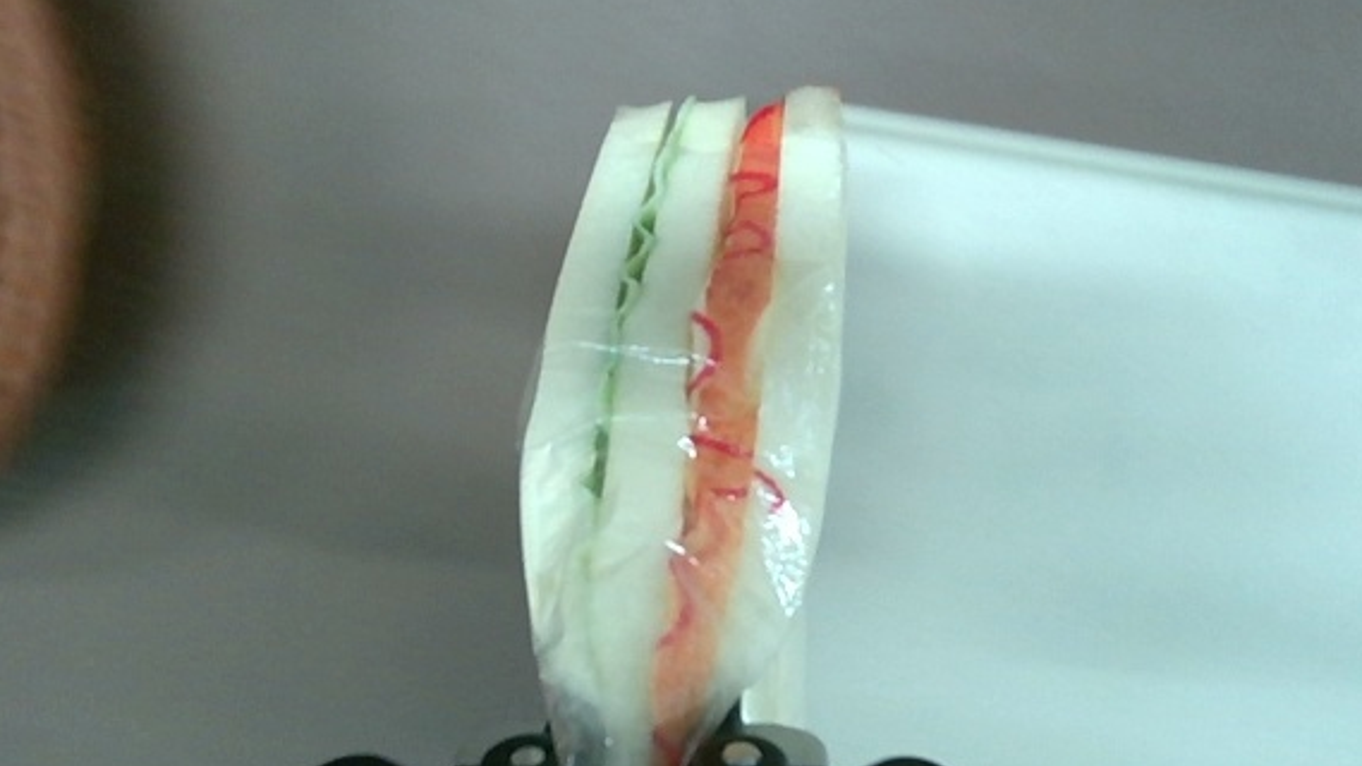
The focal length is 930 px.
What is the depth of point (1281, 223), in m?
0.291
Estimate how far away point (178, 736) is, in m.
0.349
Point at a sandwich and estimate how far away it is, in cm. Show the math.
Pixel: (681, 496)
Edge pixels: (522, 449), (823, 487)
Apparent span = sqrt((823 - 522)^2 + (487 - 449)^2) = 303 px
Physical span ≈ 4.7 cm
Distance from the camera = focal length * physical span / apparent span = 930 * 4.7 / 303 = 14.4 cm
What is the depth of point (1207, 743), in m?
0.350
